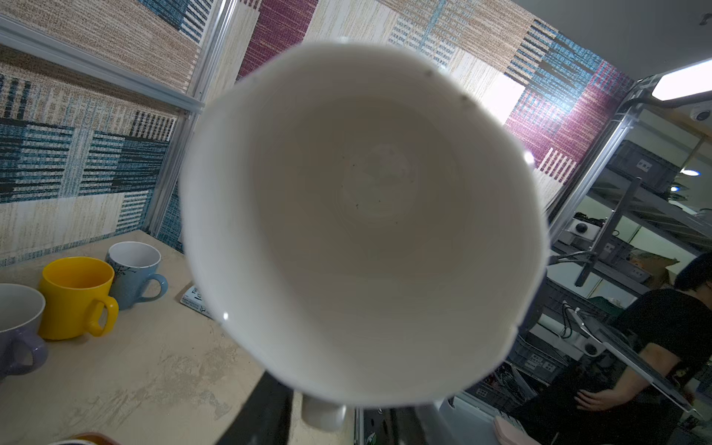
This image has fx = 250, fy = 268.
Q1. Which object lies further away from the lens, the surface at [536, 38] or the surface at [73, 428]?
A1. the surface at [536, 38]

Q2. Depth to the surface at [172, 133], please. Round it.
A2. about 71 cm

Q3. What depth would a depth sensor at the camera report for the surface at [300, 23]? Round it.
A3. about 65 cm

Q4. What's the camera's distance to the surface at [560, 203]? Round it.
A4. about 66 cm

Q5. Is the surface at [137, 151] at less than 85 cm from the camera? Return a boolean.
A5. true

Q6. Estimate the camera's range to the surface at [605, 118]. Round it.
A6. about 63 cm

